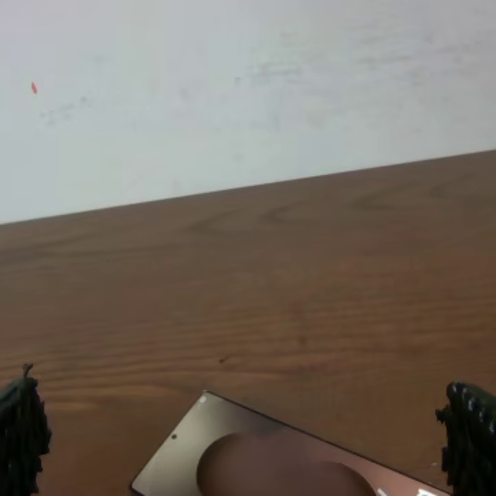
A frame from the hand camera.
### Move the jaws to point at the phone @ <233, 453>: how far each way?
0.5 inches to the left and 5.9 inches down.

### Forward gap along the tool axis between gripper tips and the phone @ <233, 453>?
About 4.3 inches.

